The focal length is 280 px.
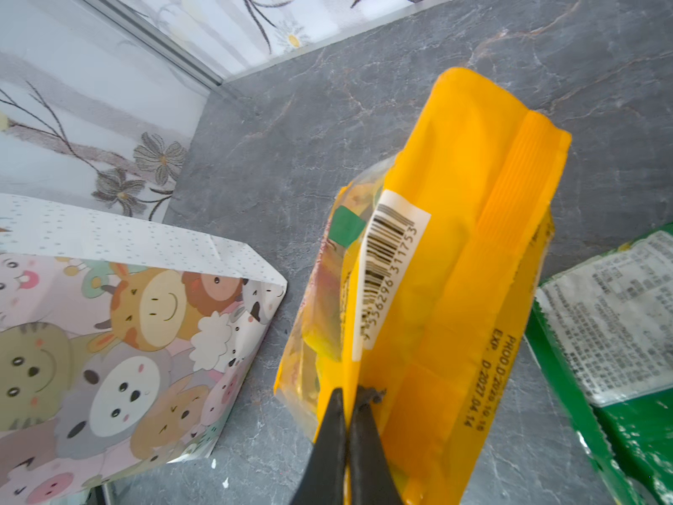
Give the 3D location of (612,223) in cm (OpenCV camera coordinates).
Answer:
(15.2, -1.5, 15.1)

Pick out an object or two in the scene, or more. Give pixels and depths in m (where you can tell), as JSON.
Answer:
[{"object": "green packet", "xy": [654, 349], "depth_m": 0.111}, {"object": "yellow packet", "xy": [449, 263]}]

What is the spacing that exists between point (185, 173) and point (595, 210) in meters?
0.682

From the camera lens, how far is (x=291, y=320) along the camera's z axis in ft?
0.983

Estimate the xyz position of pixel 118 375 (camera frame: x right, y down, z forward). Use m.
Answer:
(-0.146, 0.077, 0.200)

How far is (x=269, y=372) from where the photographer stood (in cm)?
30.3

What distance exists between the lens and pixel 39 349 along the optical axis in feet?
0.558

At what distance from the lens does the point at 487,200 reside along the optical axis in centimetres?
8.9

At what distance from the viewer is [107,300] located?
198mm

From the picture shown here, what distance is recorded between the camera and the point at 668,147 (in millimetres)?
142

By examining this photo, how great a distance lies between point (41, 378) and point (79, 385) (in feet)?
0.060

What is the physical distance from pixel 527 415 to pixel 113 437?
0.268 metres

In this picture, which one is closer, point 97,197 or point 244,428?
point 244,428

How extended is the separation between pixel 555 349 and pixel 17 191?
0.795 m

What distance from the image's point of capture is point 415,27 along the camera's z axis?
0.923ft

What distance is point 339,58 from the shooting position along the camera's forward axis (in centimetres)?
35.4

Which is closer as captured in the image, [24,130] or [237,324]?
[237,324]

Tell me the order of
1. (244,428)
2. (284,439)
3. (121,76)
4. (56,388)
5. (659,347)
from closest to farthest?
(659,347)
(56,388)
(284,439)
(244,428)
(121,76)
